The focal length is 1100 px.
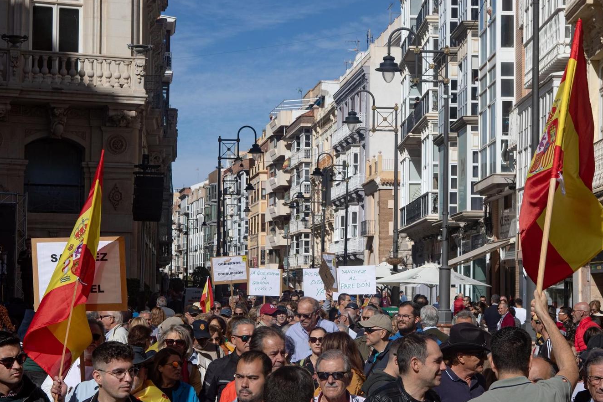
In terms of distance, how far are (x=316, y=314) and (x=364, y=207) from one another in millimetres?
64626

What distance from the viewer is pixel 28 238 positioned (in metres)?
26.3

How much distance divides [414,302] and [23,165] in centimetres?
1041

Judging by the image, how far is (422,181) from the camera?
178 ft

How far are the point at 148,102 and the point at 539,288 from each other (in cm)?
2958

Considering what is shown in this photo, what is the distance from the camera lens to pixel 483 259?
4510 centimetres

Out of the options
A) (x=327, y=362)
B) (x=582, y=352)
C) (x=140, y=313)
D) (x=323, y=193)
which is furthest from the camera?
(x=323, y=193)

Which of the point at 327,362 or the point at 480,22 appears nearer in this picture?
the point at 327,362

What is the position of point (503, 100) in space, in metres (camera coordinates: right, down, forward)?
(7.08, -3.50, 38.70)

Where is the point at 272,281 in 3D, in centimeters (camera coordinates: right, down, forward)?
(-69, 193, 2634)

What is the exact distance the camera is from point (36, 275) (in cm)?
1042

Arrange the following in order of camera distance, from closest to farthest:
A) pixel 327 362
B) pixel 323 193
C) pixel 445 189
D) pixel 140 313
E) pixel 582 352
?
1. pixel 327 362
2. pixel 582 352
3. pixel 140 313
4. pixel 445 189
5. pixel 323 193

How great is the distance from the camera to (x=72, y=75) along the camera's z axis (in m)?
26.3

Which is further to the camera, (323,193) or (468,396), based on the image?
(323,193)

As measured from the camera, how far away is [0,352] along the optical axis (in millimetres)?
6235

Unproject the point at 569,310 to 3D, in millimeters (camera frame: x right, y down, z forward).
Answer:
(4567, 1863, 18761)

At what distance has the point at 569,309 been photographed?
1885cm

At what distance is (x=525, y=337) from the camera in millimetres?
5564

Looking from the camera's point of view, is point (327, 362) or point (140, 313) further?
point (140, 313)

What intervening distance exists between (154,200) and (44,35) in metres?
4.82

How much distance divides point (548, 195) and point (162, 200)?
21.6m

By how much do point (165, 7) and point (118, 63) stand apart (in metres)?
23.6

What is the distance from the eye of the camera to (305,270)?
103 feet
